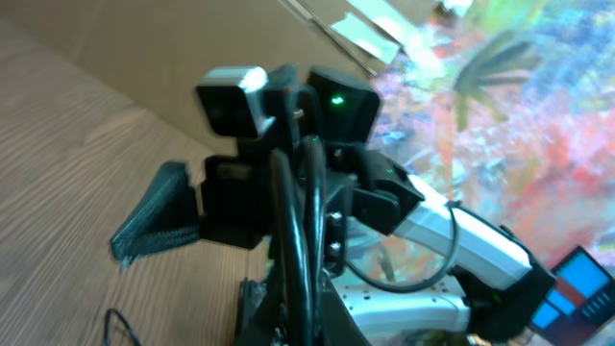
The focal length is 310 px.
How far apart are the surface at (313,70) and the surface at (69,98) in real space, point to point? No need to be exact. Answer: ~0.63 m
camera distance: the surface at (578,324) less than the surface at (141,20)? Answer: no
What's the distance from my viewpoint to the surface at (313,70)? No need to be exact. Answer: ~0.27 m
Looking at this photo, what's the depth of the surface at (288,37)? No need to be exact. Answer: ~0.76 m
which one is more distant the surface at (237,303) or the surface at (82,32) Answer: the surface at (82,32)
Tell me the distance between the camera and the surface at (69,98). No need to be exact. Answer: ~0.64 m
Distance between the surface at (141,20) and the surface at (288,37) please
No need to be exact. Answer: ~0.34 m
